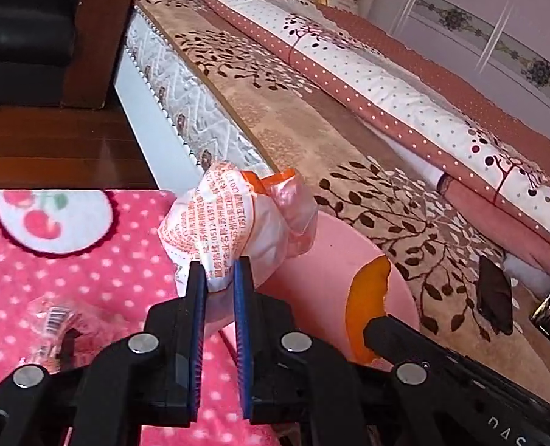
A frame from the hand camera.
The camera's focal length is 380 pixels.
[request] Find the distance between the bed at pixel (339, 114) and the camera. Tell me briefly.
[reply] Close to 771 millimeters.
[request] Find the distance between the pink bin at pixel (330, 266) and the camera. Tell me briefly.
[reply] Close to 457 millimeters.
[request] Find the distance between the dark phone at pixel (494, 296) and the camera. Tell me briefly.
[reply] Close to 477 millimeters.
[request] Find the distance between the black armchair at pixel (4, 17) and the camera. Tell me briefly.
[reply] Close to 845 millimeters.
